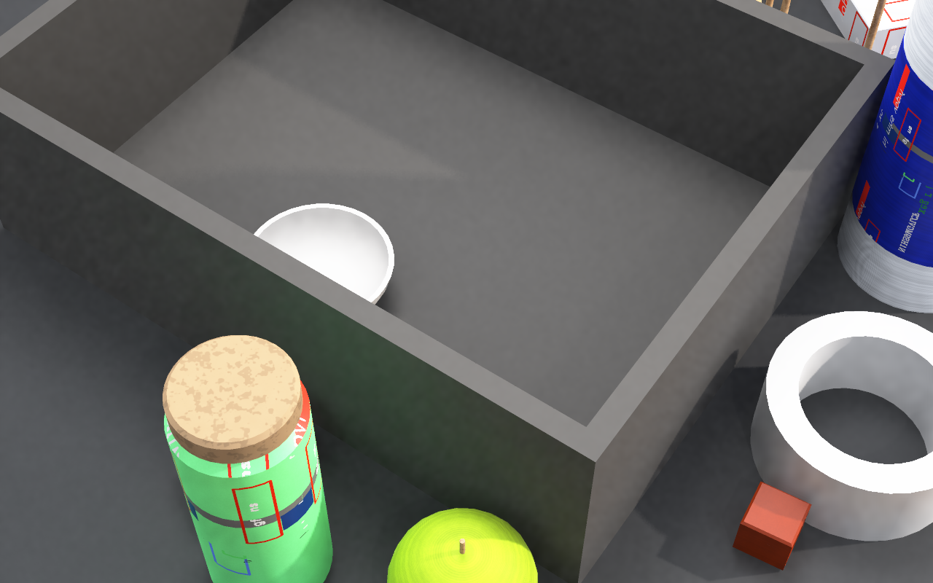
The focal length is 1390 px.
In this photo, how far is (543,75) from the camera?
893 mm

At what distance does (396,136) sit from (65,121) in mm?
197

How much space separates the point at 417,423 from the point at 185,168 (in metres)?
0.272

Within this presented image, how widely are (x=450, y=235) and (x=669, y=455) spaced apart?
189mm

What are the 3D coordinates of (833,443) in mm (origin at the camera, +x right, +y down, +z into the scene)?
(193, 80, 730)

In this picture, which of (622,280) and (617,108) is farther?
(617,108)

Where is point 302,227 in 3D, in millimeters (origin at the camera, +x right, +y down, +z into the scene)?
(-94, -37, 793)

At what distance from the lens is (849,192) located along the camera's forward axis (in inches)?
31.80

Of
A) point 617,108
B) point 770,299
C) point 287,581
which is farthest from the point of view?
point 617,108

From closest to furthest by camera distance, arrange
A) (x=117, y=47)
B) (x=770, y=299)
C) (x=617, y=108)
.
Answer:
(x=770, y=299) < (x=117, y=47) < (x=617, y=108)

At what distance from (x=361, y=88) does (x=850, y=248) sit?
0.320 m

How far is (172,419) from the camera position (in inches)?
21.96

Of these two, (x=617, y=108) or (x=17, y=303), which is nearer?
(x=17, y=303)

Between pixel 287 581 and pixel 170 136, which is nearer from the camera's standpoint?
pixel 287 581

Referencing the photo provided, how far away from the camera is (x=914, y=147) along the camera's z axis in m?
0.701

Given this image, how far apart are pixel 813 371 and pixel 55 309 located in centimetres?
41.8

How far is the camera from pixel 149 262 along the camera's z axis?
2.379 ft

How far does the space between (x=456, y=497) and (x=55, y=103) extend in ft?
1.062

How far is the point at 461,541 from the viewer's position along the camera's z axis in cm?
61.2

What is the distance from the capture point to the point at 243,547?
0.612 meters

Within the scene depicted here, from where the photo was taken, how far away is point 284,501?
0.592 metres

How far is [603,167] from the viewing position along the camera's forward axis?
84.6 cm

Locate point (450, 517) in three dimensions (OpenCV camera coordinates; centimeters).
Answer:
(-0.7, 10.4, 63.6)
